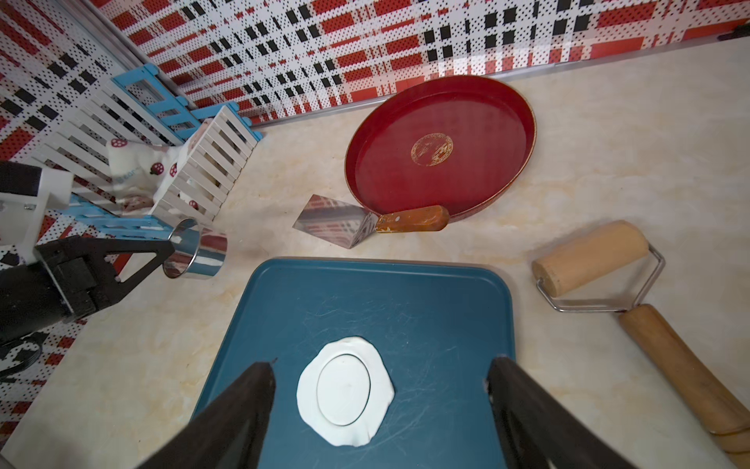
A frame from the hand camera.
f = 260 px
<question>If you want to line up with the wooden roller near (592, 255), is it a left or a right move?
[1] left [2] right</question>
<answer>[2]</answer>
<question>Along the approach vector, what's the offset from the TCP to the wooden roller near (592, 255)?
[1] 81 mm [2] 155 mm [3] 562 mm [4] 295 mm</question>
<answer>[2]</answer>
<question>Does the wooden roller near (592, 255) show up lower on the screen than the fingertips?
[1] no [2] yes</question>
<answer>[1]</answer>
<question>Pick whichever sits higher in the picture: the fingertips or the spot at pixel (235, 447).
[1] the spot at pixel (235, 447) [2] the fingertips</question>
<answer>[2]</answer>
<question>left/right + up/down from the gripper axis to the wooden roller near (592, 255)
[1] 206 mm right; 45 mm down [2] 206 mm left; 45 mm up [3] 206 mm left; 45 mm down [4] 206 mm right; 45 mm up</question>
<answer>[1]</answer>
